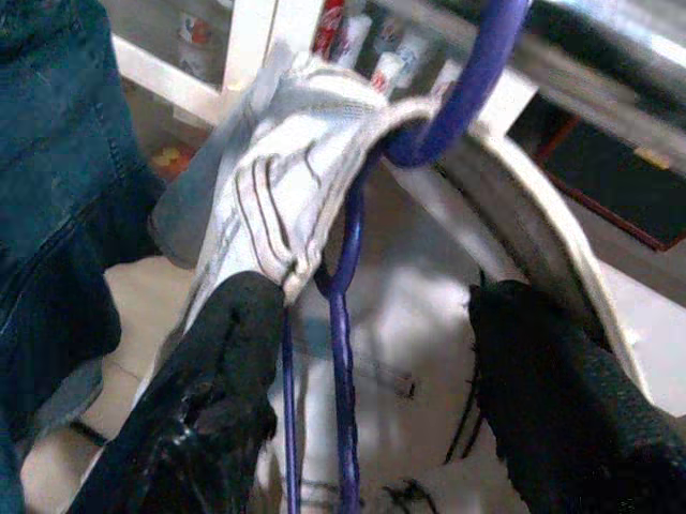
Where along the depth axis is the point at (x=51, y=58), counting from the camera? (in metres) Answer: From the viewpoint of this photo, the point at (x=51, y=58) is 0.245 m away.
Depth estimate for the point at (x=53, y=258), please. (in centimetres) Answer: In camera coordinates, the point at (x=53, y=258) has a depth of 29.6 cm.
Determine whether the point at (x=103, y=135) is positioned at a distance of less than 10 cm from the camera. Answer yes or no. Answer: No
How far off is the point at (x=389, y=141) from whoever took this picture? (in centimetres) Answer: The range from the camera to the point at (x=389, y=141) is 7.9 cm.
